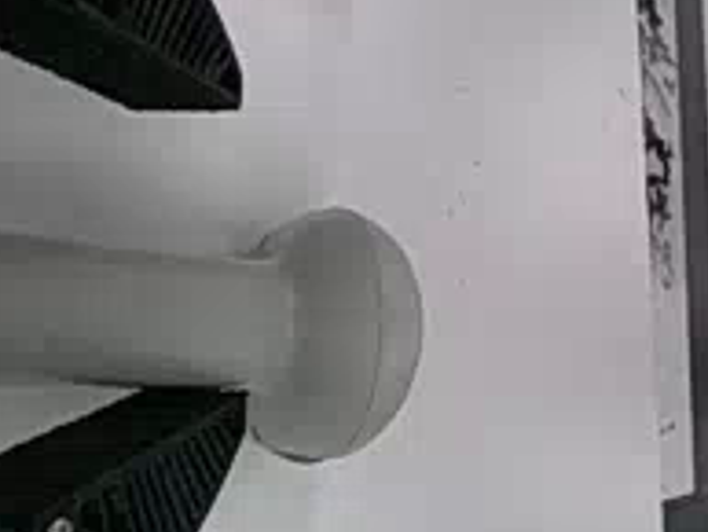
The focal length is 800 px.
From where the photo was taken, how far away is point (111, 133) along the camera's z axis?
24.0cm

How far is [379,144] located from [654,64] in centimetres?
253.4

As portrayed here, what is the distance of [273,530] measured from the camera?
0.267 metres

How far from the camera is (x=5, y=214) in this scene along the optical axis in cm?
21.8

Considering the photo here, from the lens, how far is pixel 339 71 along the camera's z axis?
307mm

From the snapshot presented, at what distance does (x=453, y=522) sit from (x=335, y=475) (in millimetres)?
73

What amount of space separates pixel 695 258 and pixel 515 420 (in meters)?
2.577

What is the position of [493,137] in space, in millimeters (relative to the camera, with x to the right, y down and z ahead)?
(68, -62, 380)

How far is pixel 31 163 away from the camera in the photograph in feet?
0.734

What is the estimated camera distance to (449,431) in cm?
33.7

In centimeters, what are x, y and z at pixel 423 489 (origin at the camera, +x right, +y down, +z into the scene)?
(2.9, 8.9, 32.0)

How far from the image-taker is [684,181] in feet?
8.740

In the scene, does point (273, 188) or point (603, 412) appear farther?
point (603, 412)

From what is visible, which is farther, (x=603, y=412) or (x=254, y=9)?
(x=603, y=412)

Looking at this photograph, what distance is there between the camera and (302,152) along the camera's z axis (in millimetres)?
290

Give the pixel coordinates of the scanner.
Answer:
[335, 335]

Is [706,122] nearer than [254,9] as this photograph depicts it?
No

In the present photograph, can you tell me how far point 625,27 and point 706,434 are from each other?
8.088ft
